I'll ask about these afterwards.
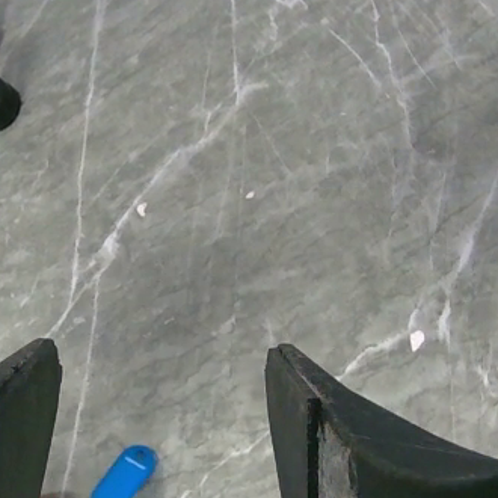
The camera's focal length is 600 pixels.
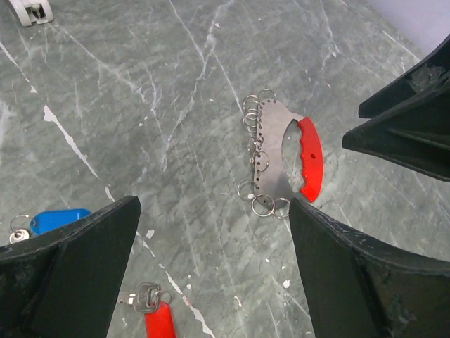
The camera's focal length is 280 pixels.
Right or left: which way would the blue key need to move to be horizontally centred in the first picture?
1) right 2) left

1

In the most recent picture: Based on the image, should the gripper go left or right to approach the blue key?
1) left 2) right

1

